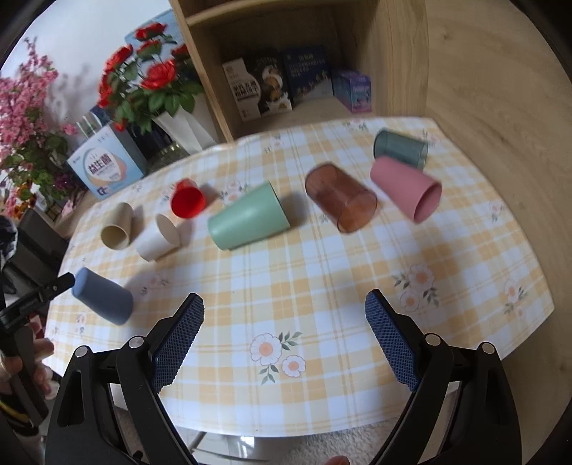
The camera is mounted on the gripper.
(1) If the red cup at pixel [414, 191] were slid straight toward the mint green cup at pixel [257, 217], would it move left or right across the image?
Solution: left
(2) From the camera's view, the space between the brown cup at pixel [344, 199] and the blue cup at pixel [104, 296] lies on which side of the blue cup at pixel [104, 296], right or left?
Solution: right
(3) If every pixel's x is replaced by image width minus x, does the red cup at pixel [414, 191] then sit to the right or left of the blue cup at pixel [104, 296]?
Solution: left
(4) Rejecting the object shown higher in the frame, which of the blue cup at pixel [104, 296] or the red cup at pixel [414, 191] would be chosen?
Solution: the blue cup
(5) Viewed upside down, would the blue cup at pixel [104, 296] look lower in the photo than the brown cup at pixel [344, 199]?
Solution: no
